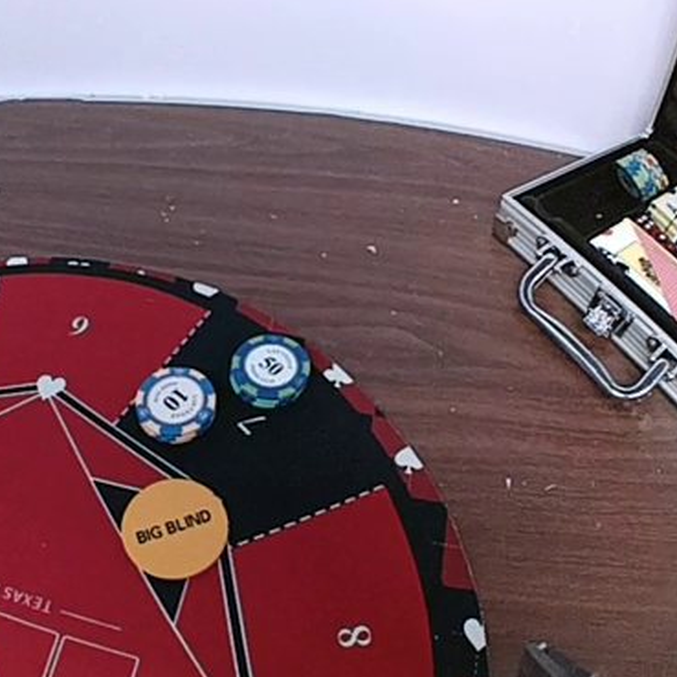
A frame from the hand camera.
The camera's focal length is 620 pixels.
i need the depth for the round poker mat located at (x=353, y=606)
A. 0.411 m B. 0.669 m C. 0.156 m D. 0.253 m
D
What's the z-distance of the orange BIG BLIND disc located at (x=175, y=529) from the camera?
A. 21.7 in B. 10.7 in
B
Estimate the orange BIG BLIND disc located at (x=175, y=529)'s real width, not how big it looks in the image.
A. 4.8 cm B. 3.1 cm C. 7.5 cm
A
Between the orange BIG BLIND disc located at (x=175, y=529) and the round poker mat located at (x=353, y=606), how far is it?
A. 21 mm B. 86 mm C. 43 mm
B
